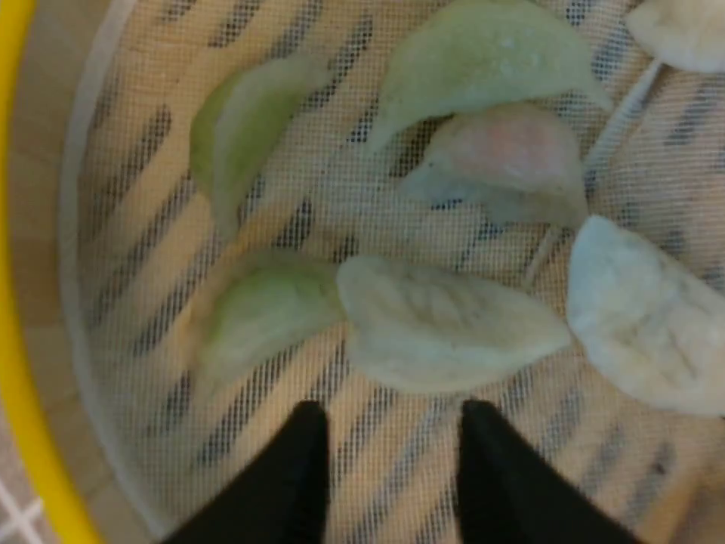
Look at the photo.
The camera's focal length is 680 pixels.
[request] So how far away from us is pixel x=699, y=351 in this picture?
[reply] Around 15.7 cm.
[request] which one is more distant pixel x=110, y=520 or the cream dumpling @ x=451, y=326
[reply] The cream dumpling @ x=451, y=326.
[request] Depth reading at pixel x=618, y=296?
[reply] Around 15.7 cm.
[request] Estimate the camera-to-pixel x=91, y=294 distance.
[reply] Close to 15.4 cm.
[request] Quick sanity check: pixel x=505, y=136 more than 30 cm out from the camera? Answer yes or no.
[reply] no
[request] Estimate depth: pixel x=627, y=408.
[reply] The depth is 17.2 cm.
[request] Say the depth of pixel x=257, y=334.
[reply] Depth: 15.9 cm.
